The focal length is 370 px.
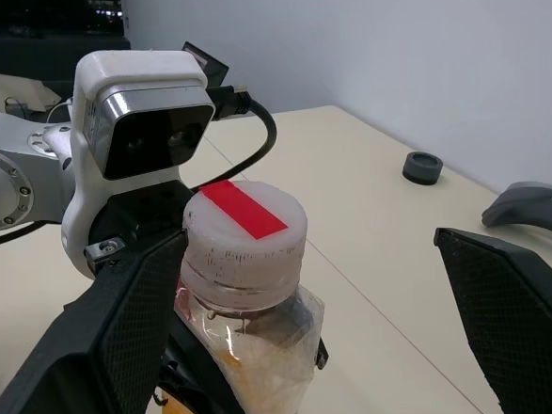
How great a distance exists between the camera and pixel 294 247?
0.11 meters

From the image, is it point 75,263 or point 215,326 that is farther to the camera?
point 75,263

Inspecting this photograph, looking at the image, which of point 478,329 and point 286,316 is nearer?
point 478,329

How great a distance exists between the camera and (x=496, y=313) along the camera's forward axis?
0.251 ft

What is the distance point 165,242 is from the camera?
0.290 ft

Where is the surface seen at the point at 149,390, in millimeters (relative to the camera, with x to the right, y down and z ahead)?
(-26, 38, 75)

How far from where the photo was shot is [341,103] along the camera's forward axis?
88.0cm

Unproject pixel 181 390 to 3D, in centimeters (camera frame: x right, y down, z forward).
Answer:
(-2.9, 5.5, 11.1)

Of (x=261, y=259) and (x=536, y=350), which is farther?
(x=261, y=259)

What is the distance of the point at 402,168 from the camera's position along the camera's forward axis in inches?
25.95

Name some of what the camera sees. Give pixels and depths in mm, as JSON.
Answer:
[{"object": "white cap", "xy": [245, 225], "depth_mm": 113}]

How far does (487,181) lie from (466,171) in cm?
4.0

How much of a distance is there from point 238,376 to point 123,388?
0.188ft

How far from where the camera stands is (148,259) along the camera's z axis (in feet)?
0.25

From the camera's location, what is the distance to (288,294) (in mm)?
124

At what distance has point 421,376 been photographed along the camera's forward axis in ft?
1.09

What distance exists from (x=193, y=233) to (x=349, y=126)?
2.423 ft

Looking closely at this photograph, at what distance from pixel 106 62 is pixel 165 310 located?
0.09 m
